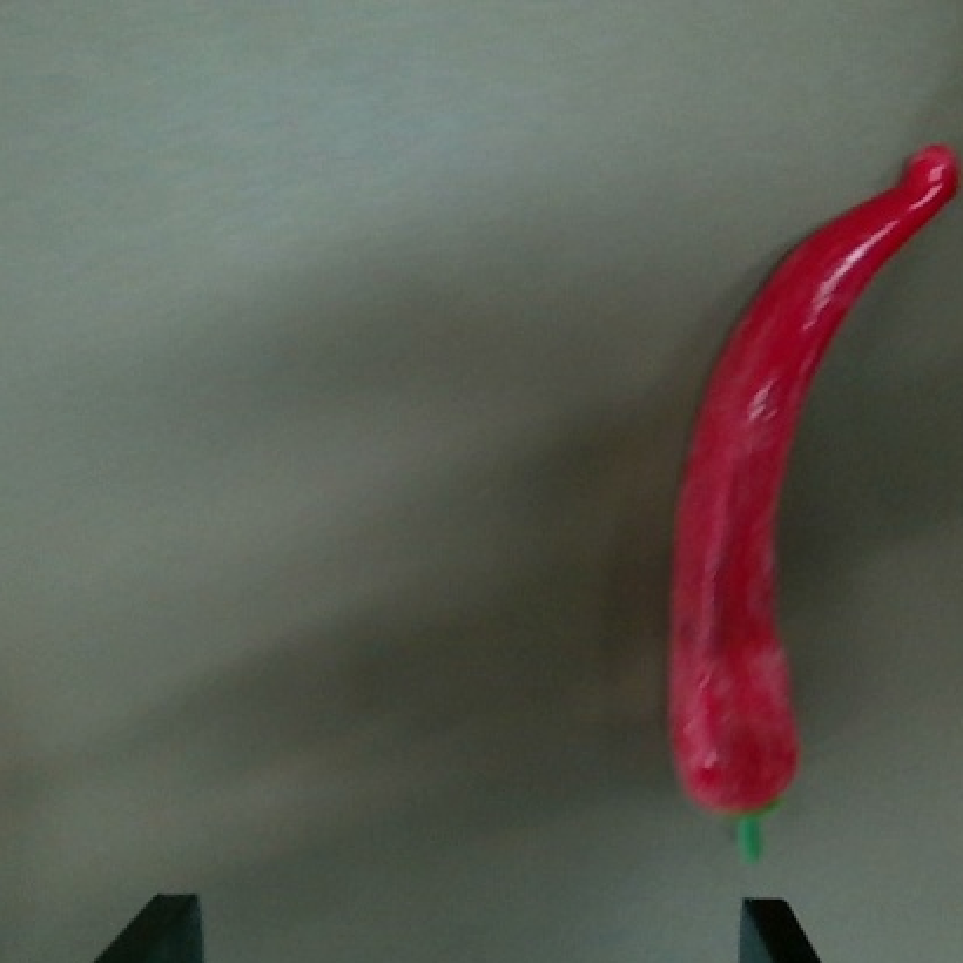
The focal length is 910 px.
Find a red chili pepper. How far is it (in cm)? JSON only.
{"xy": [729, 679], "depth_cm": 22.3}
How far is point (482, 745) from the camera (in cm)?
24.3
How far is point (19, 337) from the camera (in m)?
0.193
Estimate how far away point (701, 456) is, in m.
0.210
